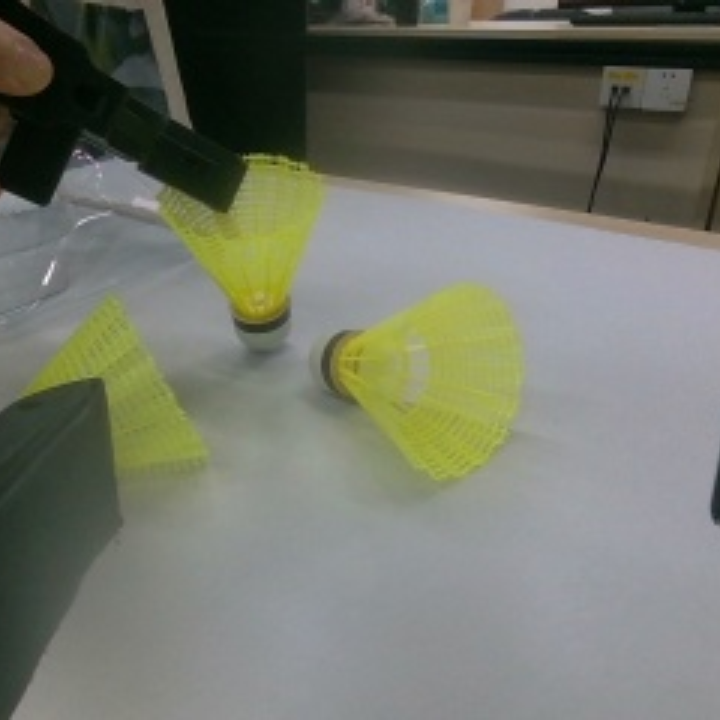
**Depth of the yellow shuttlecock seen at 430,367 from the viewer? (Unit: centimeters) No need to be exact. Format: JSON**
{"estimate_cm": 25}

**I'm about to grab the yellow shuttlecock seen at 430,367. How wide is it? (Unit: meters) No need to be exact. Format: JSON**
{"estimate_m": 0.06}

